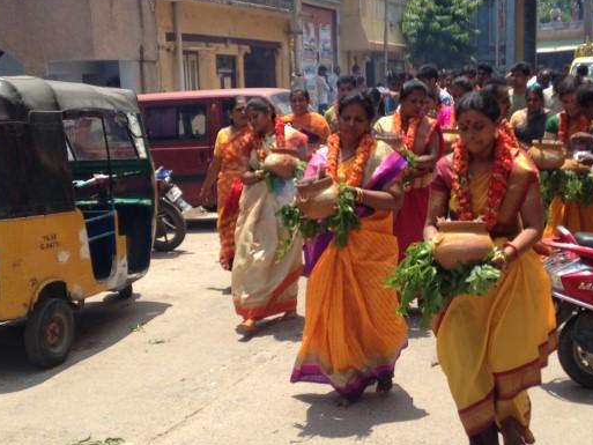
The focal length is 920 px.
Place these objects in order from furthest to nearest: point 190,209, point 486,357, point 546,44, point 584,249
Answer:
point 546,44
point 190,209
point 584,249
point 486,357

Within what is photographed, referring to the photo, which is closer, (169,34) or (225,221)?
(225,221)

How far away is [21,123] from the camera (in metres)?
6.04

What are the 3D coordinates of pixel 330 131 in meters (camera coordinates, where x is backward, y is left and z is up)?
(-8.37, -0.31, 0.83)

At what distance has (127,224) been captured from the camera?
8141 mm

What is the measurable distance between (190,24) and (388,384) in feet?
59.5

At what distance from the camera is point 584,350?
5270 millimetres

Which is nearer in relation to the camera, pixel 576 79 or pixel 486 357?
pixel 486 357

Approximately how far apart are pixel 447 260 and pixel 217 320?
160 inches

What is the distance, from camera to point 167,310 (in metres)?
8.03

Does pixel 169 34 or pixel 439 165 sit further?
pixel 169 34

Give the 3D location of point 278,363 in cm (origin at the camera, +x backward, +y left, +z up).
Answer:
(-620, 12, -95)

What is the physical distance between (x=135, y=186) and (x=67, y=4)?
396 inches

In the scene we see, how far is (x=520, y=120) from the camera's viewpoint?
9.01m

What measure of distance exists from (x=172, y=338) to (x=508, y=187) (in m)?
3.75

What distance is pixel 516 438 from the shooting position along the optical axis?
13.5 ft

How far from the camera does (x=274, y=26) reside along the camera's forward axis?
91.7 ft

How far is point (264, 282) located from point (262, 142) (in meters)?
1.36

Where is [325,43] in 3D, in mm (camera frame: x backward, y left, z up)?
(-35417, -1119, 6908)

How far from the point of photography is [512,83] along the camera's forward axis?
36.0 feet

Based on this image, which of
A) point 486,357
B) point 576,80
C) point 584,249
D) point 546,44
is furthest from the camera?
point 546,44

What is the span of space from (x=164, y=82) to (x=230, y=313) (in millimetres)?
14346

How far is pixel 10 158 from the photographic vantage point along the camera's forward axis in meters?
5.99
